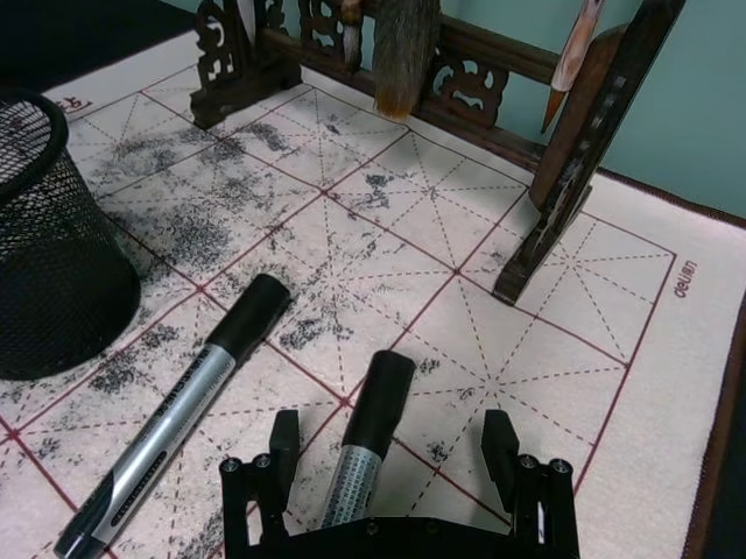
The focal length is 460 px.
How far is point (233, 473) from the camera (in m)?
0.13
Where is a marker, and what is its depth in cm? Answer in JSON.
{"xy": [91, 530], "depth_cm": 15.9}
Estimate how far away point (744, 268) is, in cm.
27.3
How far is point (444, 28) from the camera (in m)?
0.23
